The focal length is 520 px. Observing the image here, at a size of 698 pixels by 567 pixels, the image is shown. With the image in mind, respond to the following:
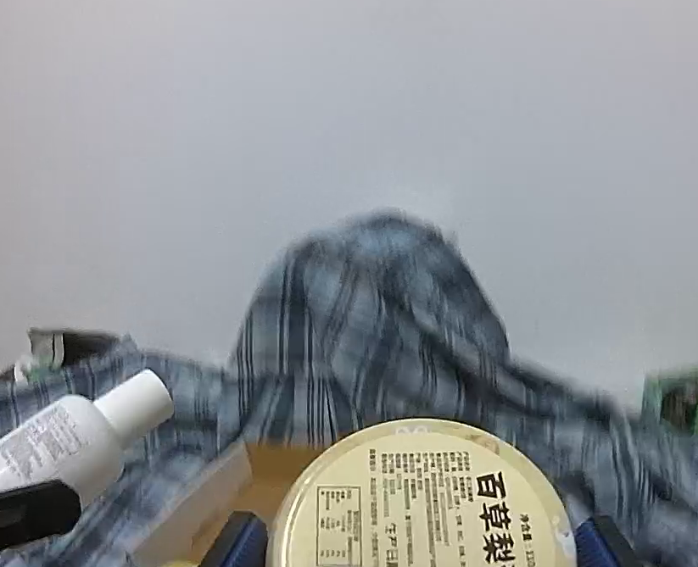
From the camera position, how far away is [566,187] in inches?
21.80

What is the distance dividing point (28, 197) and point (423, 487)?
878 mm

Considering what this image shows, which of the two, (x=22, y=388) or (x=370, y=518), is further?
(x=22, y=388)

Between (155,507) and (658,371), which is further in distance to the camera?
(658,371)

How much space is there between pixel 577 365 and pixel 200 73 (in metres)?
0.613

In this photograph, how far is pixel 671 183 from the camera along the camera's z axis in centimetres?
51.7

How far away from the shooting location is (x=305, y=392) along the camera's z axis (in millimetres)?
502

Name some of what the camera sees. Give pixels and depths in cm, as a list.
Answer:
- green pack [695, 399]: 43.0 cm
- blue plaid shirt [376, 344]: 47.6 cm
- bottle [67, 441]: 16.0 cm

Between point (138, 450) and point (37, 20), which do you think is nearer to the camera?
point (138, 450)

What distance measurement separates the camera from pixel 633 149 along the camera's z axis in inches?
20.55

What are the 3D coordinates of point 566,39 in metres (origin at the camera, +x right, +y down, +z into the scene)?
(0.234, -0.293, 0.518)

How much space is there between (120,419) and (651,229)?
22.53 inches

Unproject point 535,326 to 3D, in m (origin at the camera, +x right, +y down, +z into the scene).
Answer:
(0.221, 0.048, 0.592)

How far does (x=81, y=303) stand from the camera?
0.760 m

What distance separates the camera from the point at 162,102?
0.659 metres

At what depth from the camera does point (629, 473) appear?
34.1 cm

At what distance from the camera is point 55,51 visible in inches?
27.06

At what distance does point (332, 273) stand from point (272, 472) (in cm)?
19.7
